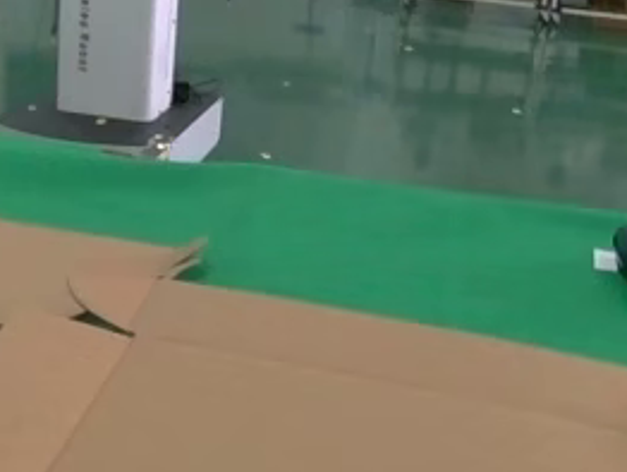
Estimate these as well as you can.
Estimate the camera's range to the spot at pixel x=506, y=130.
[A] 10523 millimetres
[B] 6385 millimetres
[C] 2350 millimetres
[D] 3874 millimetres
D
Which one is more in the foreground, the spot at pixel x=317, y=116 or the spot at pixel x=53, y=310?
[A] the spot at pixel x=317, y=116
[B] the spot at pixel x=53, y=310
B
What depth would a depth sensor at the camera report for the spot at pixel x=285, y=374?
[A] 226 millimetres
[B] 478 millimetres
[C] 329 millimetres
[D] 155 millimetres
B
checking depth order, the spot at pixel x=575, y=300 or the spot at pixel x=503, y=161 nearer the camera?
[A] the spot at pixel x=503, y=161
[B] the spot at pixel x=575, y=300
B
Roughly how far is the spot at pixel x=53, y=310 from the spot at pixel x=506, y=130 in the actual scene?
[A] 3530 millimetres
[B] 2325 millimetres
A
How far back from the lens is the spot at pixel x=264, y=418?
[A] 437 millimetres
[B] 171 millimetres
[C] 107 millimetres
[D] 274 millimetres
A
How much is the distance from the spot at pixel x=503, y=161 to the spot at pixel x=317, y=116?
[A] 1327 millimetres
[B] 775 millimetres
B
